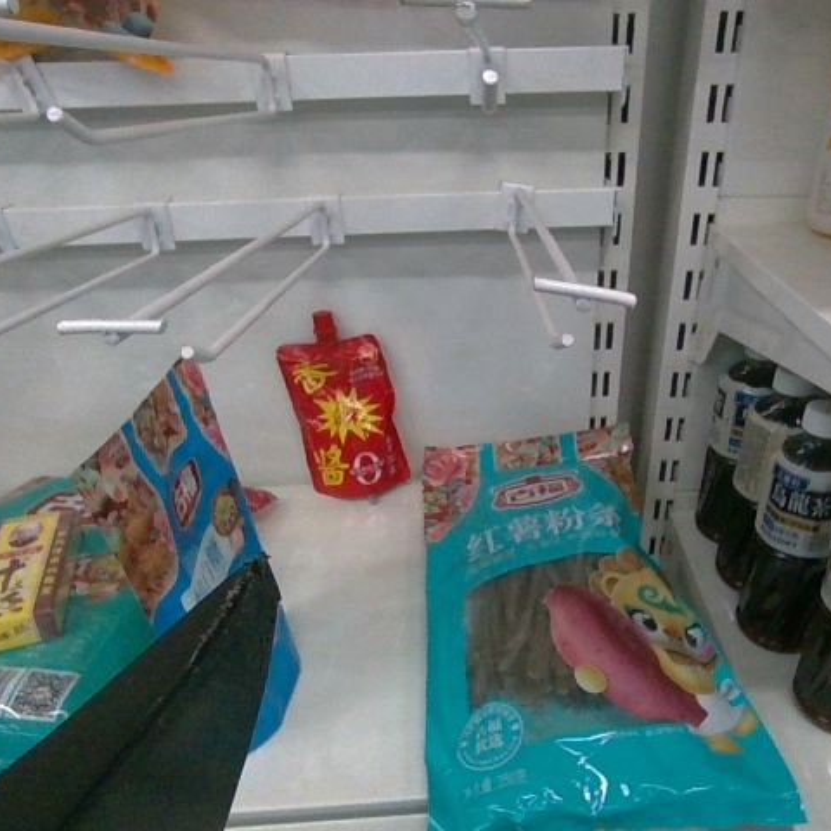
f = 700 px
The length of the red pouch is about 0.178 metres.
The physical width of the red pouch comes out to 0.093 metres.
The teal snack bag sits 0.437 metres from the camera.
